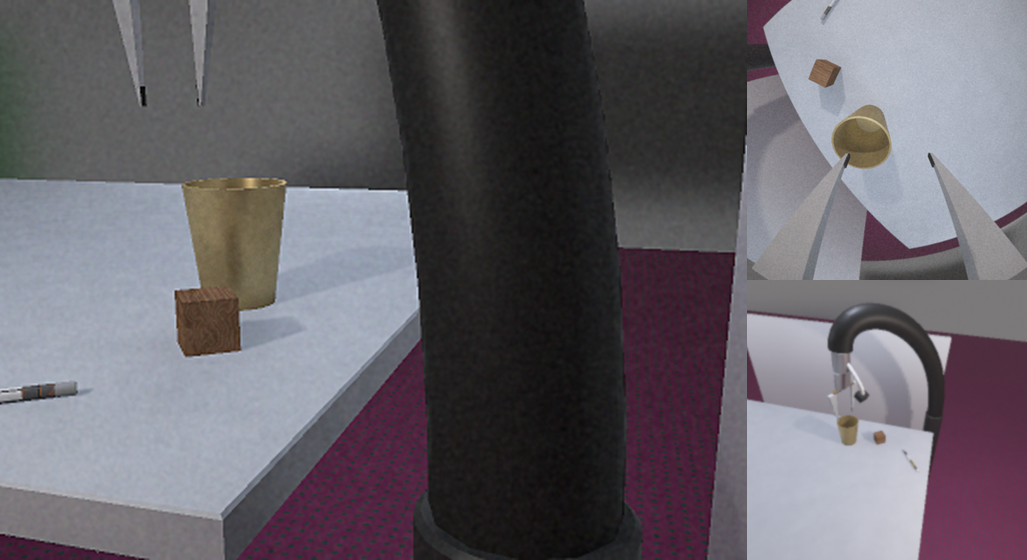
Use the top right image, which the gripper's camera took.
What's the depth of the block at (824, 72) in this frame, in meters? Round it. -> About 0.21 m
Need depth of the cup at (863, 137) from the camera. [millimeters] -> About 284 mm
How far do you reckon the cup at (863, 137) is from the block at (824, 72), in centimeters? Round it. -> About 15 cm
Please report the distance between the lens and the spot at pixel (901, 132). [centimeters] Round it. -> About 31 cm
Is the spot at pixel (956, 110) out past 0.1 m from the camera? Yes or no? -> Yes
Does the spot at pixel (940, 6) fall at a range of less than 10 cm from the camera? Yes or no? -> No
